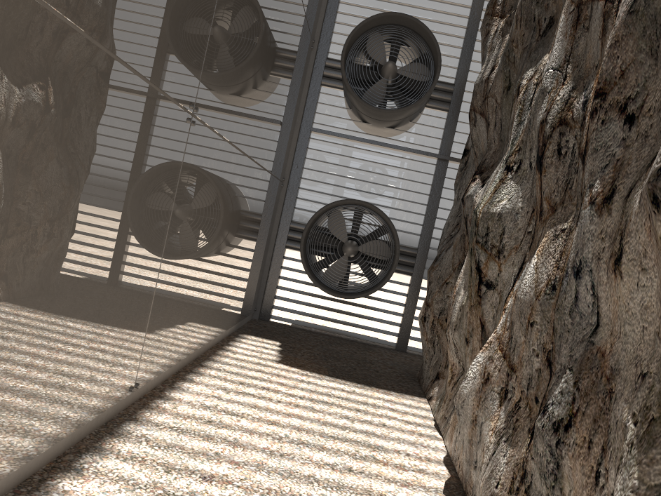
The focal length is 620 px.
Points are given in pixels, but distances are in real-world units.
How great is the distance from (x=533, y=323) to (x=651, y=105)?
160cm

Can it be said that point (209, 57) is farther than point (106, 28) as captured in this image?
Yes

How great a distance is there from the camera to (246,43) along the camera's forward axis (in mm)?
6452

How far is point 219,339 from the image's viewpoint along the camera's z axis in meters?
8.62

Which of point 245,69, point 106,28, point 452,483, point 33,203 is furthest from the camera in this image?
point 245,69

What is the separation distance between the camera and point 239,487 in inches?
166

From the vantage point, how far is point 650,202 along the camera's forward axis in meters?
2.33

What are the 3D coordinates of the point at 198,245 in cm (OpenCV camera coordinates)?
(-134, -3, 632)

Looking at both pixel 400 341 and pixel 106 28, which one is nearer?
pixel 106 28

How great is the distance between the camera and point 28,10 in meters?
2.67

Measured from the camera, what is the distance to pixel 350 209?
10319mm

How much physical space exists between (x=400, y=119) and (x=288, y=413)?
242 inches

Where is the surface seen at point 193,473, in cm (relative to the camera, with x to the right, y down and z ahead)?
(-94, 154, 427)

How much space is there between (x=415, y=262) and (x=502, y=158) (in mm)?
5162

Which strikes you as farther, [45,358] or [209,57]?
[209,57]

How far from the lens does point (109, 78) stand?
3558mm

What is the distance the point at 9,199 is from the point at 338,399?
4.86m

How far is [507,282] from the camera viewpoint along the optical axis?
5.26 m

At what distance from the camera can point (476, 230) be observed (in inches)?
229

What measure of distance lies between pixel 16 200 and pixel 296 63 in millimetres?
7537

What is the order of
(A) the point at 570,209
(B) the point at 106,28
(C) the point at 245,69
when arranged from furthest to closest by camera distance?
1. (C) the point at 245,69
2. (A) the point at 570,209
3. (B) the point at 106,28

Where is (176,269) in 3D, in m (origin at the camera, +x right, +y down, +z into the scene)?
(-1.42, 0.20, 5.72)

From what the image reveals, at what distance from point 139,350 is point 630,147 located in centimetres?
395
